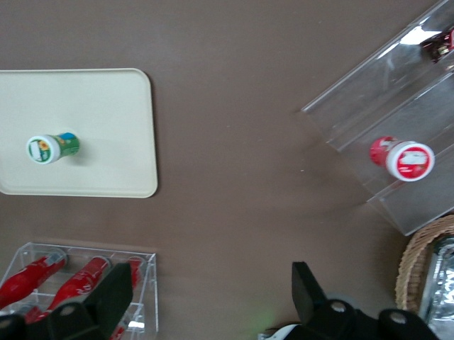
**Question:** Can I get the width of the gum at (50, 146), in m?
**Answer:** Best guess: 0.048 meters.

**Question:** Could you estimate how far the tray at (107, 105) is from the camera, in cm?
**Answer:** 55.7 centimeters.

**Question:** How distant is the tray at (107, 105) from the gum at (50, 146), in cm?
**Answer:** About 13.2 centimeters.

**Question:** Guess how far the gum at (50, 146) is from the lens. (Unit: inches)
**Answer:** Roughly 19.8 inches from the viewpoint.

